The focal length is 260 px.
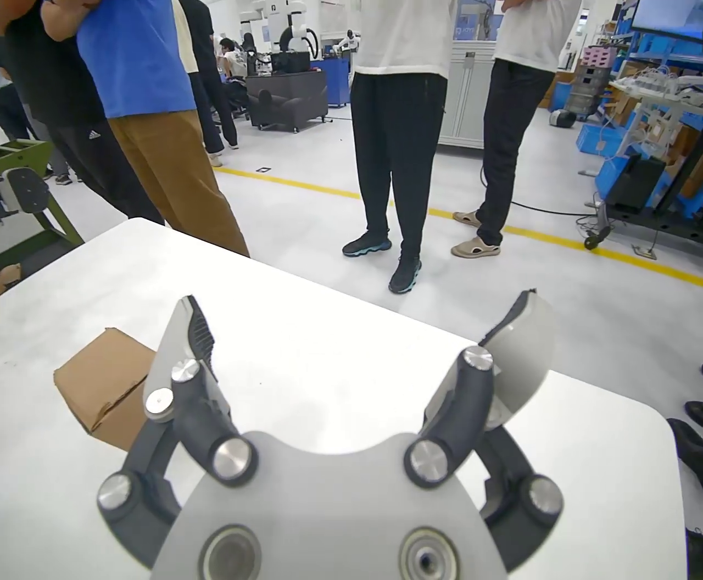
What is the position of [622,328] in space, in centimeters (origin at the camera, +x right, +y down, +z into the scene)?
(120.7, 23.8, 103.0)

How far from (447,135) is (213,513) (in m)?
3.16

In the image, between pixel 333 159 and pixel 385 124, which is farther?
pixel 333 159

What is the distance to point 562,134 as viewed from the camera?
3.52 metres

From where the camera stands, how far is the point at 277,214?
1.82m

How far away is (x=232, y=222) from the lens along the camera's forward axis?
3.354 ft

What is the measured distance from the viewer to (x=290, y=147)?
2.98 metres

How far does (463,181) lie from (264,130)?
9.243 feet

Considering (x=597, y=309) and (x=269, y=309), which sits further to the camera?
(x=597, y=309)

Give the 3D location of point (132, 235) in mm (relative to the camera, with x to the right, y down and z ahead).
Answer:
(-453, -83, 543)

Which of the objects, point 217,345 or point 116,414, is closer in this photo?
point 116,414

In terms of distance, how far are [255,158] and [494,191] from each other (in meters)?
2.37

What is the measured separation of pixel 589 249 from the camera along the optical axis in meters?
1.45

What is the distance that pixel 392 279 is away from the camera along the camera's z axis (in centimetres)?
124.2

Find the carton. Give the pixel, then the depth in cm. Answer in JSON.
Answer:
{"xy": [107, 379], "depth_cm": 22.1}

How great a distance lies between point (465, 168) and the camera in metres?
2.44

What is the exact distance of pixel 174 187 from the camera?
0.83 meters

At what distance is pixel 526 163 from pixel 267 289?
316.4 centimetres
